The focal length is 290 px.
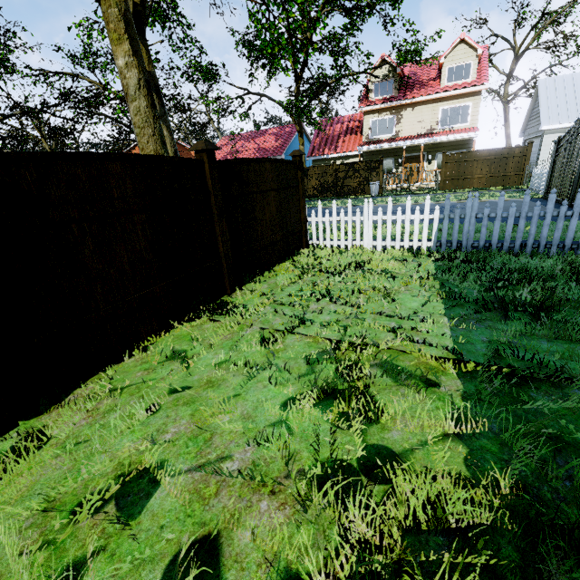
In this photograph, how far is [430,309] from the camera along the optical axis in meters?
3.66

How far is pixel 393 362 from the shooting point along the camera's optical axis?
2.72m

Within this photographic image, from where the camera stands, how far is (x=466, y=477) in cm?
167

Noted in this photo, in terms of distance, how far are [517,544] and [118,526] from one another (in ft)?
6.62

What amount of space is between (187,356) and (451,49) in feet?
86.9

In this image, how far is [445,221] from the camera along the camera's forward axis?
596cm

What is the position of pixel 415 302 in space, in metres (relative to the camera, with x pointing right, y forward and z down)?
(1.69, 3.89, 0.16)

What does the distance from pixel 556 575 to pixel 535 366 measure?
1.65 meters

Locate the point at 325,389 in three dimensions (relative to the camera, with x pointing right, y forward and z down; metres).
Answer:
(0.30, 2.41, 0.83)

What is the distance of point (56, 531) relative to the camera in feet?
5.20

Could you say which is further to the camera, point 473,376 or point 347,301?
point 347,301

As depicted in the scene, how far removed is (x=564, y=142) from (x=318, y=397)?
16239 mm

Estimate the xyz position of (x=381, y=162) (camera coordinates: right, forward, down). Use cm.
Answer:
(639, 2034, -893)

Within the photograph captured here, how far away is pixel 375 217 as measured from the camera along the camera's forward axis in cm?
655

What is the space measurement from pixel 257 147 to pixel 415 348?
3143 cm

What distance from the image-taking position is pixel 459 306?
3662 millimetres

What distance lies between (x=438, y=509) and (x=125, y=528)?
5.25ft

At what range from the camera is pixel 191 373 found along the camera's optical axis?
2816 mm

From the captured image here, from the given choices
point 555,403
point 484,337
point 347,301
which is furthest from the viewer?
point 347,301

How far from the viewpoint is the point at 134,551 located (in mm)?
1466

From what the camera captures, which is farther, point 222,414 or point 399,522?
point 222,414

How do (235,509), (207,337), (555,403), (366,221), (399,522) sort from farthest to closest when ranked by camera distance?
(366,221), (207,337), (555,403), (235,509), (399,522)

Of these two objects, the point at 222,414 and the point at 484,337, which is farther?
the point at 484,337
